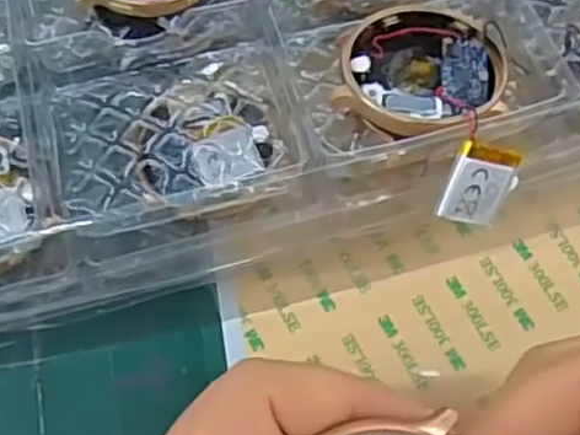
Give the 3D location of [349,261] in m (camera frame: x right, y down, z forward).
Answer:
(0.019, 0.014, 0.241)

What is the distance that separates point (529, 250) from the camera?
0.24 meters

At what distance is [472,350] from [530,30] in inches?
3.91

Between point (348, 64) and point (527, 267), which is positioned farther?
point (527, 267)

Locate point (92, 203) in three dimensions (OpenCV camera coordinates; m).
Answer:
(-0.053, -0.004, 0.197)

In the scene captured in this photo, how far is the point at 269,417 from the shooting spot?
0.14 m

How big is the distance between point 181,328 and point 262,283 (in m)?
0.03

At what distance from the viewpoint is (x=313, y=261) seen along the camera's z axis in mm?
240

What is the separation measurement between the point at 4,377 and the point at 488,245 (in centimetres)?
16.0

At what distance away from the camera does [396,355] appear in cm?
23.1

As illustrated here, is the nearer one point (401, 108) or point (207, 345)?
point (401, 108)

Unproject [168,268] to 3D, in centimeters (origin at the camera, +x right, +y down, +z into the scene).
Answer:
(-3.9, 1.6, 23.6)

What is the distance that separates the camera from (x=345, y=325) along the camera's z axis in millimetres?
234

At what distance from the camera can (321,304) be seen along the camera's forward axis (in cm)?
23.6

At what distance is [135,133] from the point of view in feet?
0.68

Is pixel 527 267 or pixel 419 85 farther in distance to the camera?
pixel 527 267

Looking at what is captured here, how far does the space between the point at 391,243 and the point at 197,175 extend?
7.5 centimetres

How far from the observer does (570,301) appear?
23.9 centimetres

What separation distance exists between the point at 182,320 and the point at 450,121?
0.10 meters

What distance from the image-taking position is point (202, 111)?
0.693 feet

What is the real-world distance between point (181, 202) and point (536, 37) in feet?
0.38
